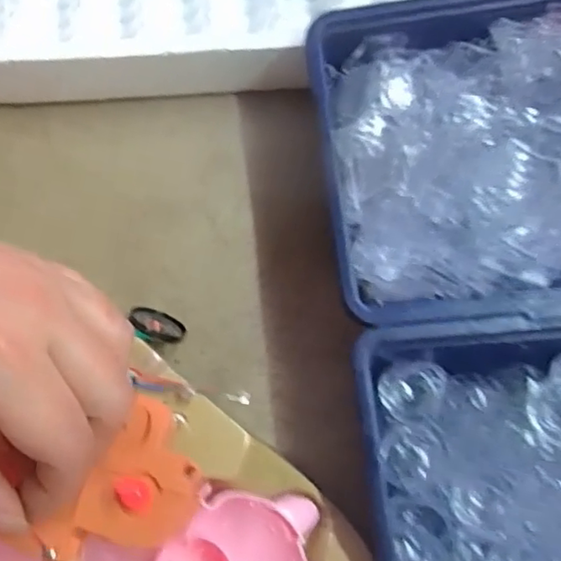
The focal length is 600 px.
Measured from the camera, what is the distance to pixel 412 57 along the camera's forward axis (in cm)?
28.1

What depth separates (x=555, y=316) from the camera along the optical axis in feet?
0.819

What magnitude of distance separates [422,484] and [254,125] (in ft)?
0.625

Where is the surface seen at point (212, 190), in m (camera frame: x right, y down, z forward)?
(-0.038, -0.045, 0.305)

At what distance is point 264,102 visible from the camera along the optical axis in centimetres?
32.3

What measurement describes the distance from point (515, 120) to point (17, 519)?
25.4cm

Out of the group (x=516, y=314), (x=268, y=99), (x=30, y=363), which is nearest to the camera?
(x=30, y=363)

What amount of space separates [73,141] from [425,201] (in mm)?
175

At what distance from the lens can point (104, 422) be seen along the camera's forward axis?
17.6 cm

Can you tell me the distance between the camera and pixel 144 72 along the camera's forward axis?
0.290 m

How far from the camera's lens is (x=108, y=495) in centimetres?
19.1

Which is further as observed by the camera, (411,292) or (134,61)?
(134,61)

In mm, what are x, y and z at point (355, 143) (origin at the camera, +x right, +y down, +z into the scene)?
(28, -58, 270)

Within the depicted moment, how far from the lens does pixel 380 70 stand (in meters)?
0.279

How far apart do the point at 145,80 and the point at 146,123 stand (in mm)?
23

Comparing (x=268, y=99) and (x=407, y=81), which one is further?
(x=268, y=99)

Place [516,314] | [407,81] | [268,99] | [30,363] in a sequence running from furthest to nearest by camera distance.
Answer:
[268,99]
[407,81]
[516,314]
[30,363]

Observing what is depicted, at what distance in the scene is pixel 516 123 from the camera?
285mm

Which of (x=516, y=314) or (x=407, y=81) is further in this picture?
(x=407, y=81)

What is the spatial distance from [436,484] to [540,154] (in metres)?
0.145

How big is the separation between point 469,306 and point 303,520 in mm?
107

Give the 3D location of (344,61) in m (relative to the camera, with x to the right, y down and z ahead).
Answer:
(0.025, -0.099, 0.290)

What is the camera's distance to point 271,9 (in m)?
0.310
